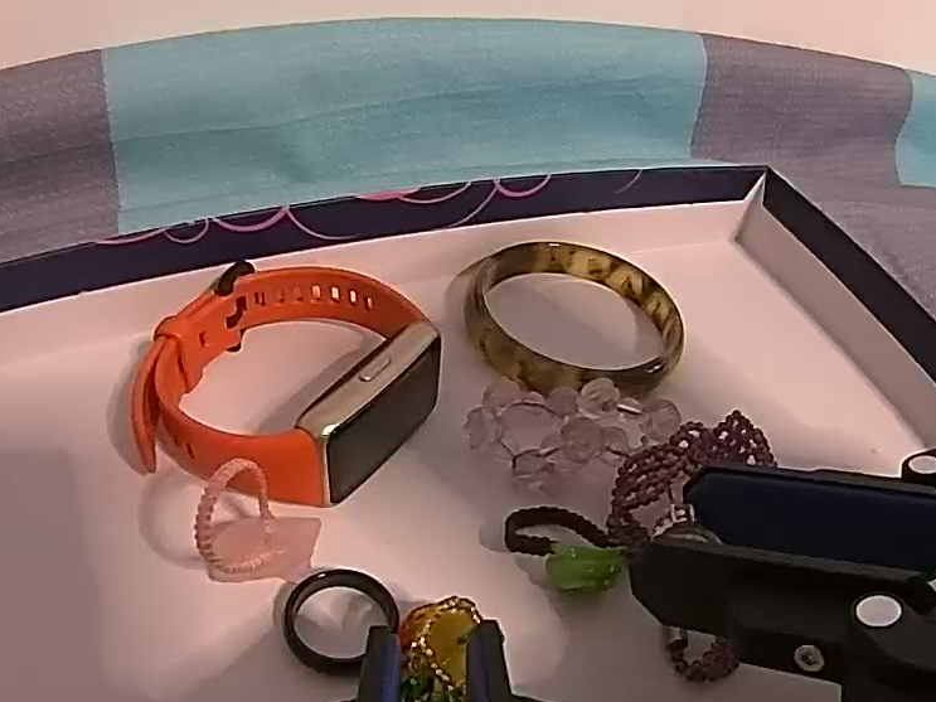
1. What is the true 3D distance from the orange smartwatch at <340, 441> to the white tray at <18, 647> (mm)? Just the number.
78
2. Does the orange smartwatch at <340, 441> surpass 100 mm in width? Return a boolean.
false
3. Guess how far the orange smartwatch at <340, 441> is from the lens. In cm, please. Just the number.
15.3
